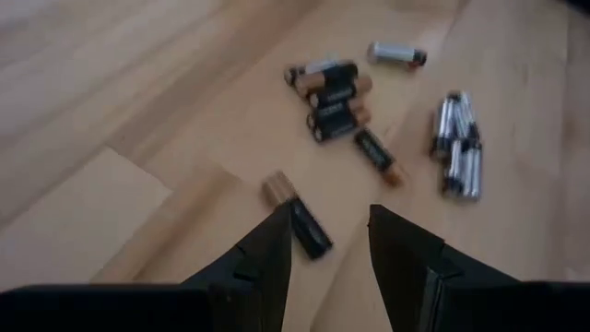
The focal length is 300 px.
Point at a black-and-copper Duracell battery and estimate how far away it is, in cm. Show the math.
Position in the image: (279, 193)
Opposite edges: (269, 177), (323, 254)
Size in pixels = sqrt((323 - 269)^2 + (254 - 177)^2) = 94 px
Actual size ≈ 5.1 cm
Depth = focal length * actual size / size in pixels = 300 * 5.1 / 94 = 16.3 cm
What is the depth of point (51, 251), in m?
0.125
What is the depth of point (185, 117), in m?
0.173
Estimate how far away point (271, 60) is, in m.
0.213
